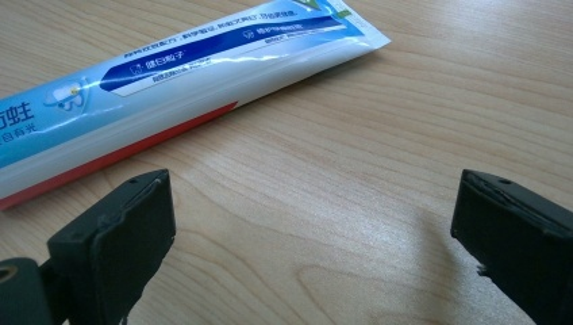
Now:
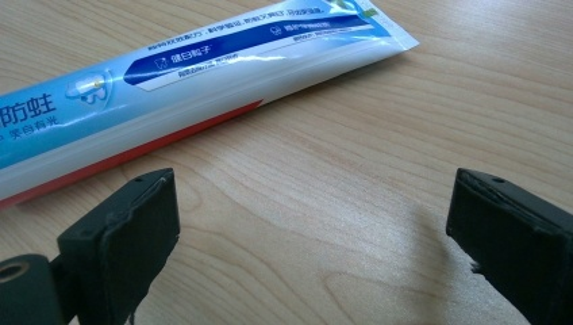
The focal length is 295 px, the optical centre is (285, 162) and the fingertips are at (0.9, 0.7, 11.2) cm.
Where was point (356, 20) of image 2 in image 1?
[329, 21]
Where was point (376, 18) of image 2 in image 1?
[349, 18]
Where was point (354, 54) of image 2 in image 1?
[326, 54]
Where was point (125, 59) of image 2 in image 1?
[102, 67]
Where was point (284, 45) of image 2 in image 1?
[256, 48]
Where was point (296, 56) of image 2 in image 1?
[268, 57]
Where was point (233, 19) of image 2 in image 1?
[207, 25]
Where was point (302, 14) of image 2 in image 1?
[275, 17]
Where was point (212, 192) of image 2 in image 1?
[190, 193]
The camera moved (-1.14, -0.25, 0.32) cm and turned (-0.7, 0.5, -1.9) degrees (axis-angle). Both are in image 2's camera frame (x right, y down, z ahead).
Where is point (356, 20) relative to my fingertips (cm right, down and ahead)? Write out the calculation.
Same point in image 1: (329, 21)
Lens distortion: small
Corrected for the turn = (329, 21) rotated by (0.7, -0.5, 1.9) degrees = (331, 18)
Parallax in x = 331 − 356 = -25 px
Pixels from centre = 331 − 285 = 46 px
Depth = (focal length × move right − pixels from centre × move ahead) / parallax = (295 × (-1.14) − 46 × 0.32) / (-25) = (-336.3 − 14.72) / (-25) = -351.02 / (-25) = 14.0 cm
Right of the camera = (x − centre x) × depth / focal length = (356 − 285) × 14.0 / 295 = 3.4 cm
Down from the camera = (y − centre y) × depth / focal length = (20 − 162) × 14.0 / 295 = -6.7 cm
Offset = (right, down, depth) − fingertips = (3.4, -6.7, 14.0) − (0.9, 0.7, 11.2) = (2.5, -7.4, 2.8) cm
Between the fingers? no
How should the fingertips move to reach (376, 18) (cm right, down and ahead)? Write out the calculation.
Same point in image 1: (349, 18)
Lens distortion: small
Corrected for the turn = (349, 18) rotated by (0.7, -0.5, 1.9) degrees = (352, 16)
Parallax in x = 352 − 376 = -24 px
Pixels from centre = 352 − 285 = 67 px
Depth = (focal length × move right − pixels from centre × move ahead) / parallax = (295 × (-1.14) − 67 × 0.32) / (-24) = (-336.3 − 21.44) / (-24) = -357.74 / (-24) = 14.9 cm
Right of the camera = (x − centre x) × depth / focal length = (376 − 285) × 14.9 / 295 = 4.6 cm
Down from the camera = (y − centre y) × depth / focal length = (18 − 162) × 14.9 / 295 = -7.3 cm
Offset = (right, down, depth) − fingertips = (4.6, -7.3, 14.9) − (0.9, 0.7, 11.2) = (3.7, -8.0, 3.7) cm
Between the fingers? no
